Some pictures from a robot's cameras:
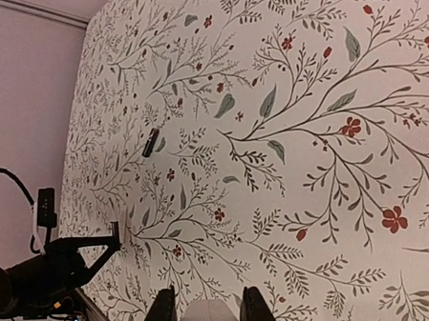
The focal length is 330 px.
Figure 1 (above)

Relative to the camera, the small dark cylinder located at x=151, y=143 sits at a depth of 45 centimetres.
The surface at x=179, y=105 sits 41 centimetres from the camera.
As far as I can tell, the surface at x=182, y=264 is 37 centimetres from the camera.
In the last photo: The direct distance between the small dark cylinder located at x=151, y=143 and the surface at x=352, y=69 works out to 30 centimetres.
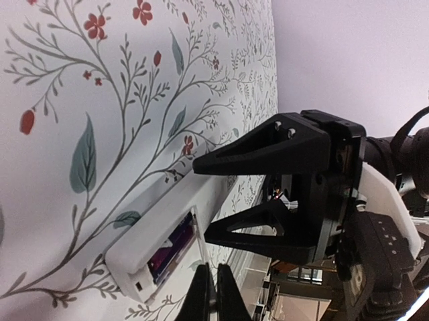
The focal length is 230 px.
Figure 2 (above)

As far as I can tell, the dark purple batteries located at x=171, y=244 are 11 centimetres from the camera.
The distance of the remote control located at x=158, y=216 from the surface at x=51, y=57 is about 9 centimetres.
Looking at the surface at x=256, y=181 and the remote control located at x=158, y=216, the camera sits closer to the remote control located at x=158, y=216.
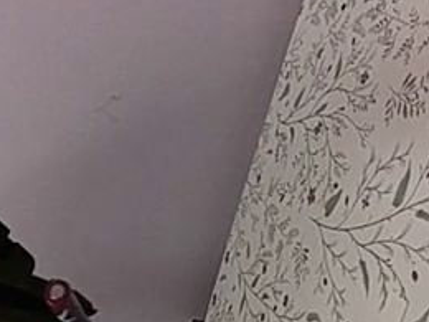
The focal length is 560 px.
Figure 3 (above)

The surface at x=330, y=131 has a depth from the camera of 54 centimetres.
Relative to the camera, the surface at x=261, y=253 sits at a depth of 64 centimetres.
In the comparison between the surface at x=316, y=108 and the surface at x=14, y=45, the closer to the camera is the surface at x=316, y=108.
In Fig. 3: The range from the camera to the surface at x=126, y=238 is 80 centimetres.
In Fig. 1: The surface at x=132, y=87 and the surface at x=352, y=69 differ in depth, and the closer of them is the surface at x=352, y=69.
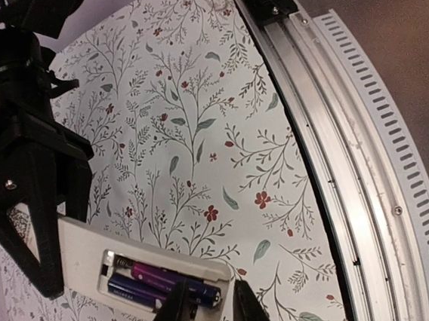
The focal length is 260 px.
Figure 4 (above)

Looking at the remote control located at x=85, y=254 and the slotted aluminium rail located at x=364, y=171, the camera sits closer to the remote control.
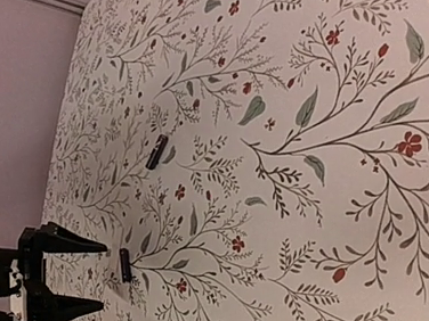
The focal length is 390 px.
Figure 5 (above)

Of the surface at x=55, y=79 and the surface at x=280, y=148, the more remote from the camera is the surface at x=55, y=79.
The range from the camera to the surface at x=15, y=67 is 84 centimetres.
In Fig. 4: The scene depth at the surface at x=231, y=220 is 29 centimetres.
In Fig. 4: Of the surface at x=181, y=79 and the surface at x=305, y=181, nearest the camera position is the surface at x=305, y=181.
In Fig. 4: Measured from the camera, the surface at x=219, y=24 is 37 centimetres away.
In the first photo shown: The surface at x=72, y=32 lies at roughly 89 centimetres from the camera.
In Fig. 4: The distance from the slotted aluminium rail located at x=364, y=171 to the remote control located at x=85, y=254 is 27 centimetres.
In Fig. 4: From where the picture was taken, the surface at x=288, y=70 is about 31 centimetres away.
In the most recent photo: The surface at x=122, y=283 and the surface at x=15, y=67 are 65 centimetres apart.
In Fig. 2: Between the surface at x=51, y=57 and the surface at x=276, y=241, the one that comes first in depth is the surface at x=51, y=57.
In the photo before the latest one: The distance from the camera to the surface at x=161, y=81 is 38 centimetres.
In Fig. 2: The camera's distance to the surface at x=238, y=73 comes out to 26 centimetres.
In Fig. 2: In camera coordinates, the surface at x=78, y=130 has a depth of 8 centimetres.
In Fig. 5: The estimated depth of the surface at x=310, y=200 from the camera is 27 centimetres.
